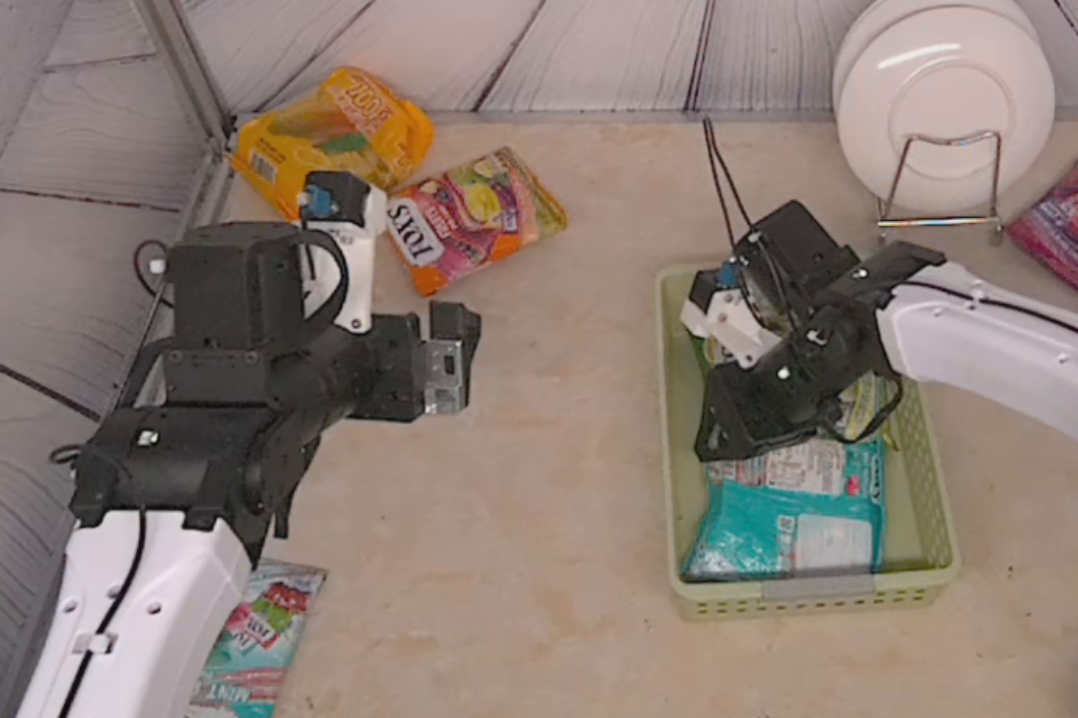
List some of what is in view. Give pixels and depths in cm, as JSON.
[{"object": "pink yellow Fox's candy bag", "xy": [444, 226], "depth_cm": 112.1}, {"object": "white plate", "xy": [944, 84], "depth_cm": 104.0}, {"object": "yellow orange candy bag", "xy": [357, 125], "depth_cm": 117.4}, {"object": "teal red Fox's fruits bag", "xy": [229, 717], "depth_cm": 82.6}]
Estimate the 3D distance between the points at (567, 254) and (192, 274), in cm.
57.9
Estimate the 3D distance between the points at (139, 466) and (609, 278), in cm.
61.0
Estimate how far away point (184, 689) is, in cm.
48.2
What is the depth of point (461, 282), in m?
1.096
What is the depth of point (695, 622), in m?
0.883
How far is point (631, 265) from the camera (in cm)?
111.9
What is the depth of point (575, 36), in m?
1.190
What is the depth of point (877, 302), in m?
0.710
